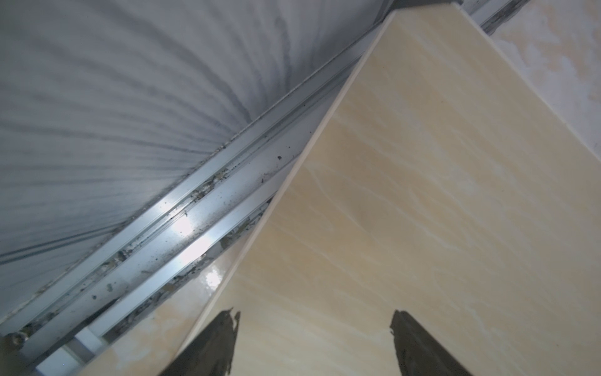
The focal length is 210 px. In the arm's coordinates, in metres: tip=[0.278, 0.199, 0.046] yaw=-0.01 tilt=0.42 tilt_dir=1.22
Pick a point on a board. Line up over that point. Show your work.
Board: at (433, 214)
Where the gripper would land: (300, 285)
Error right in the image ≈ 0.086 m
Error up in the image ≈ 0.038 m
Image right, in the arm's axes = (cos(yaw), sin(yaw)) = (cos(-0.01), sin(-0.01)) = (1.000, -0.010)
Image up, in the arm's axes = (-sin(yaw), cos(yaw)) = (0.010, 1.000)
Move = error right × image right + error up × image up = 0.086 × (1.000, -0.010) + 0.038 × (0.010, 1.000) = (0.086, 0.037) m
New position = tip + move = (0.278, 0.199) + (0.086, 0.037) = (0.364, 0.236) m
Distance to move = √(0.086² + 0.037²) = 0.094 m
Lined up already (within 0.02 m)? 0.094 ≥ 0.02, so no
